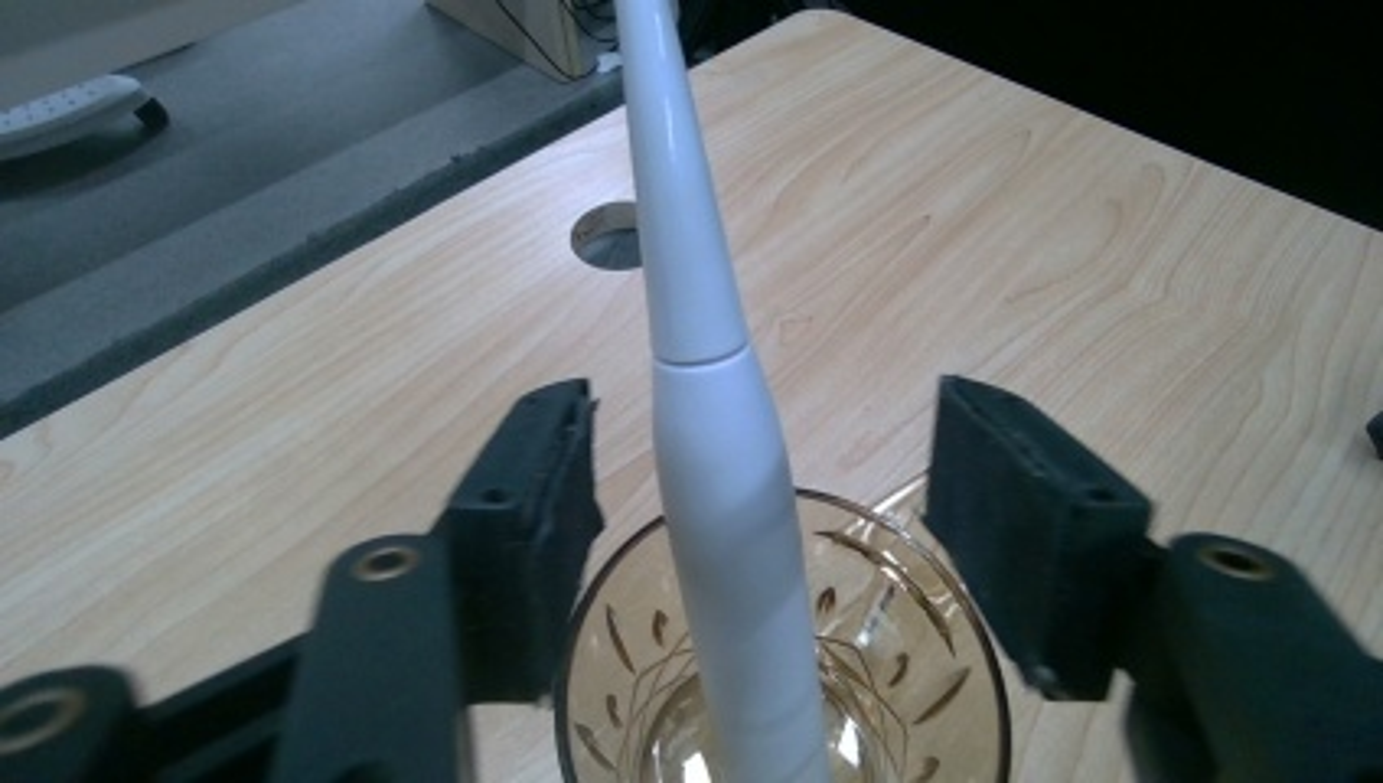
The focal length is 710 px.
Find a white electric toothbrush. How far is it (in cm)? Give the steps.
Location: (719, 432)
Edges: (653, 405), (765, 382)
Apparent size = sqrt((765 - 653)^2 + (405 - 382)^2) = 114 px
True size ≈ 1.8 cm
Depth = focal length * true size / apparent size = 710 * 1.8 / 114 = 11.2 cm
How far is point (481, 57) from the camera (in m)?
1.593
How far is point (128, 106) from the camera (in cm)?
138.4
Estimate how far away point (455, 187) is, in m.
1.311
